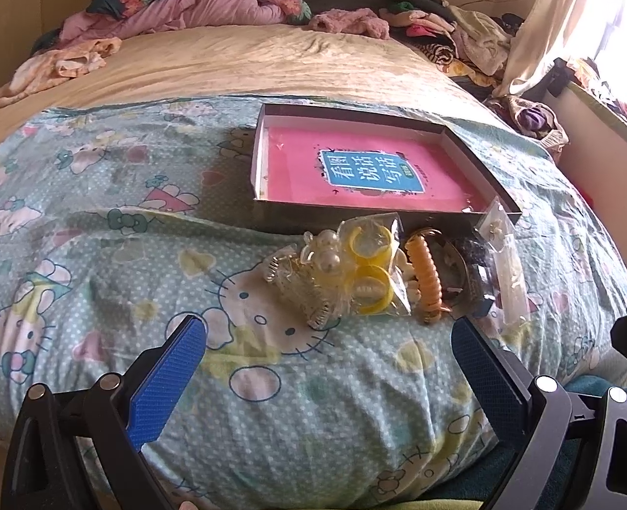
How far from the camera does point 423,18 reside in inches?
48.68

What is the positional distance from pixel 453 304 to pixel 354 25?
5.055 ft

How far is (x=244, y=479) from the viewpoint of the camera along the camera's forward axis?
0.163m

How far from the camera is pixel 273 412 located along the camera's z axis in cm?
18.2

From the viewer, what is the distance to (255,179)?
267mm

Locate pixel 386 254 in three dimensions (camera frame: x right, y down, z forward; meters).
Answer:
(0.054, 0.000, 0.219)

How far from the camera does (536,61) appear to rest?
1123mm

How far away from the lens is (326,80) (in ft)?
1.997

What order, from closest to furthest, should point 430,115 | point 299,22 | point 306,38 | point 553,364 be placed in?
1. point 553,364
2. point 430,115
3. point 306,38
4. point 299,22

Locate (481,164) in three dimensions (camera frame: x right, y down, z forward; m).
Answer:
(0.235, -0.125, 0.363)

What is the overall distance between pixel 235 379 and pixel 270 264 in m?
0.090

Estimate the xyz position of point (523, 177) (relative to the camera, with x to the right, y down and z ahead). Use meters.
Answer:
(0.389, -0.139, 0.449)

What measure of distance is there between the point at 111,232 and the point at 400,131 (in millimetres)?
420

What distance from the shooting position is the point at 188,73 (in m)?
0.550

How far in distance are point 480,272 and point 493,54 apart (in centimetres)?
178.4

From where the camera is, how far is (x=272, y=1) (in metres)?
1.111

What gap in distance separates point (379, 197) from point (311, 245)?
0.428 feet

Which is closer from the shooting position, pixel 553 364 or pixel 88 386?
pixel 88 386

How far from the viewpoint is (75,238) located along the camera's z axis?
0.221 meters

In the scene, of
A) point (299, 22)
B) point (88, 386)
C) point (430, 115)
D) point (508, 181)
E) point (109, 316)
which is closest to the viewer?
point (88, 386)

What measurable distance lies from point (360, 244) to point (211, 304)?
123 mm

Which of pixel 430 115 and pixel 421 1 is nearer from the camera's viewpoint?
pixel 430 115

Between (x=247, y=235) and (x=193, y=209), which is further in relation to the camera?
(x=193, y=209)
